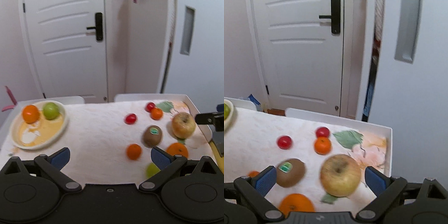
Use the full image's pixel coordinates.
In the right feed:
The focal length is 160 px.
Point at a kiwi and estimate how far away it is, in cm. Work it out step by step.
Pixel: (291, 175)
Opposite edges: (291, 158), (291, 187)
Apparent span = 187 - 158 = 29 px
True span ≈ 5.3 cm
Depth = focal length * true span / apparent span = 160 * 5.3 / 29 = 29.2 cm
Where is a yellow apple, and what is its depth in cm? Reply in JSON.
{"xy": [340, 175], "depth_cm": 24.2}
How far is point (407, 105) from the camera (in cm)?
37.0
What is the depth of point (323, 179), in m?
0.251
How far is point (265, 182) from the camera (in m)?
0.109
